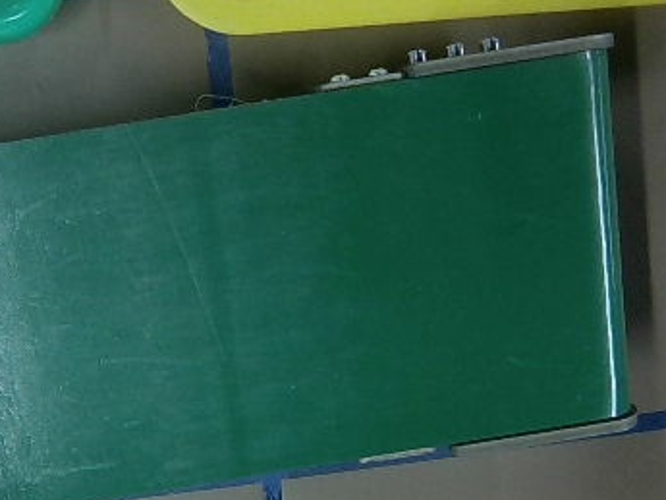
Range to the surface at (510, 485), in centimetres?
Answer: ~45.1 centimetres.
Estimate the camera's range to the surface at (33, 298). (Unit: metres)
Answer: ~0.344 metres.
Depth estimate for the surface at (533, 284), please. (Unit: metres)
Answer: ~0.363 metres.
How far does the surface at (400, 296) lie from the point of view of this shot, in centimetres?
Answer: ~35.8 centimetres.
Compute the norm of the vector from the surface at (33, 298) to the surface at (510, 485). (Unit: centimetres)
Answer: ~25.4 centimetres.
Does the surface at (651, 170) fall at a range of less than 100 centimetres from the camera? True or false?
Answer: True.
